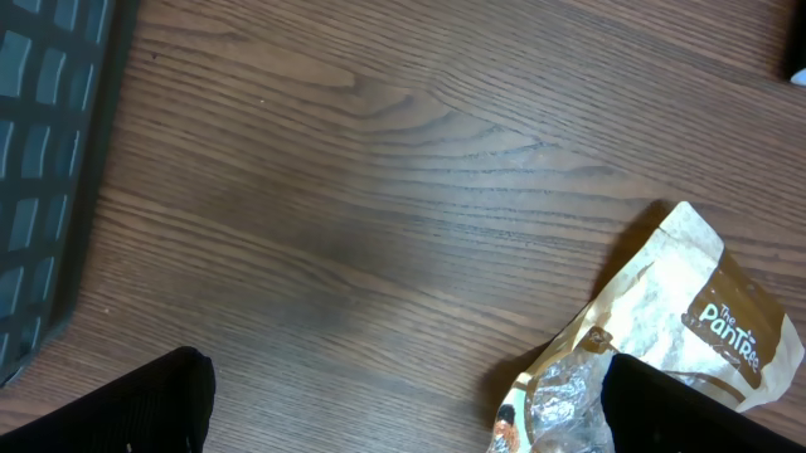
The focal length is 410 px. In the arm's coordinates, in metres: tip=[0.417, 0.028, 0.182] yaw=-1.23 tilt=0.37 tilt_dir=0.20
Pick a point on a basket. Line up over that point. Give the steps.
Basket: pixel (45, 164)
Spot straight below the gripper: (388, 250)
Gap right in the image ≈ -0.171 m
Gap up in the image ≈ 0.053 m
Image right, in the arm's axes = (cos(yaw), sin(yaw)) = (cos(-1.23), sin(-1.23)) = (0.334, -0.942)
Image up, in the arm's axes = (-sin(yaw), cos(yaw)) = (0.942, 0.334)
Move = gap right × image right + gap up × image up = -0.171 × (0.334, -0.942) + 0.053 × (0.942, 0.334) = (-0.007, 0.179) m
Goal = tip + move = (0.417, 0.028) + (-0.007, 0.179) = (0.410, 0.207) m
Distance to move = √((-0.007)² + 0.179²) = 0.179 m
Lined up already (within 0.02 m)? 0.179 ≥ 0.02, so no
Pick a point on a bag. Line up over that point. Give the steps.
Bag: pixel (666, 329)
Spot straight below the gripper: (388, 250)
Gap right in the image ≈ 0.181 m
Gap up in the image ≈ -0.046 m
Image right, in the arm's axes = (cos(yaw), sin(yaw)) = (cos(-1.23), sin(-1.23)) = (0.334, -0.942)
Image up, in the arm's axes = (-sin(yaw), cos(yaw)) = (0.942, 0.334)
Move = gap right × image right + gap up × image up = 0.181 × (0.334, -0.942) + (-0.046) × (0.942, 0.334) = (0.017, -0.186) m
Goal = tip + move = (0.417, 0.028) + (0.017, -0.186) = (0.434, -0.158) m
Distance to move = √(0.017² + (-0.186)²) = 0.187 m
Lined up already (within 0.02 m)? 0.187 ≥ 0.02, so no
